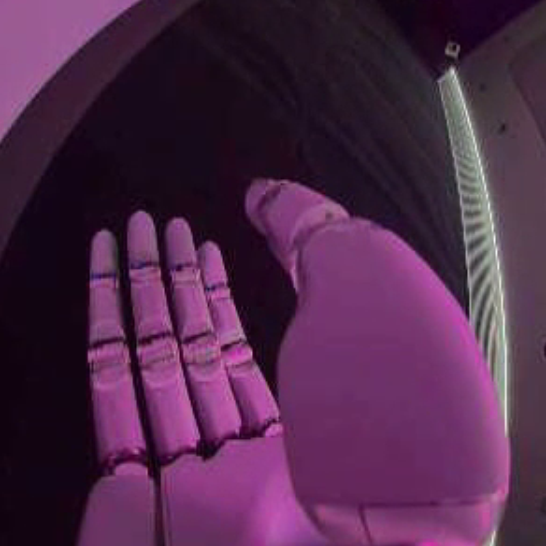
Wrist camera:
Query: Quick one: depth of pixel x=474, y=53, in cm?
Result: 173.8 cm.
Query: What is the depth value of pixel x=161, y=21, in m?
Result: The depth is 0.245 m.
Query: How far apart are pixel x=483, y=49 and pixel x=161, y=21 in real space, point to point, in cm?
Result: 307.5 cm or so.
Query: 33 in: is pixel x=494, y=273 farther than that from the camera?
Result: yes
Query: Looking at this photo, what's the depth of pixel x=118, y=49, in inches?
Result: It's 7.9 in away.
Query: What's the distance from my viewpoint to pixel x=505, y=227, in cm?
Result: Maybe 125.0 cm.
